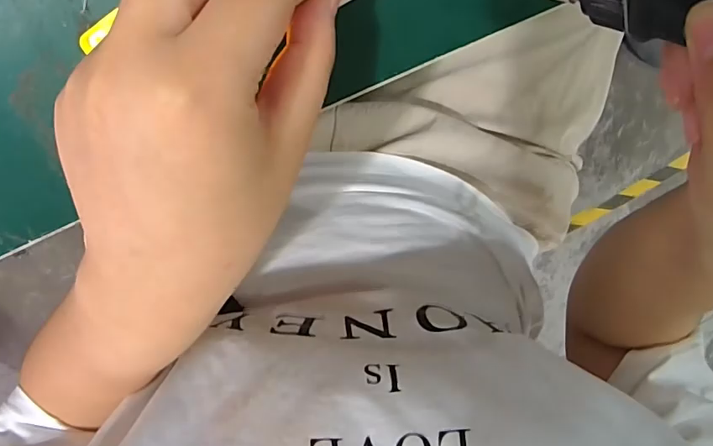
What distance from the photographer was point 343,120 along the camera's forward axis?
38.2 cm

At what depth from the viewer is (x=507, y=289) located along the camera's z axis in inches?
14.12

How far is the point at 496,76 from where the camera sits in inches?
15.74

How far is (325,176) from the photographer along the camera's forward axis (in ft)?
1.126

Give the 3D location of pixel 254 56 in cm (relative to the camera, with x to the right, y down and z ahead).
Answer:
(-2.3, -3.9, 11.6)

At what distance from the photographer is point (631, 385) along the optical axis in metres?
0.261

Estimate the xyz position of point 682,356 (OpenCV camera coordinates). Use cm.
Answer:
(19.1, 7.9, 25.1)

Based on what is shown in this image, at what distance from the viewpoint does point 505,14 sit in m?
0.205

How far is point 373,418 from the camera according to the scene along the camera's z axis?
7.91 inches

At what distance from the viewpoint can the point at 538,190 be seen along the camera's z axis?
1.330 ft

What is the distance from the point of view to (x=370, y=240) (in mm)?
321

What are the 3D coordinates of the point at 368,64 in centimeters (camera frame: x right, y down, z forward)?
(0.6, -6.4, 20.8)
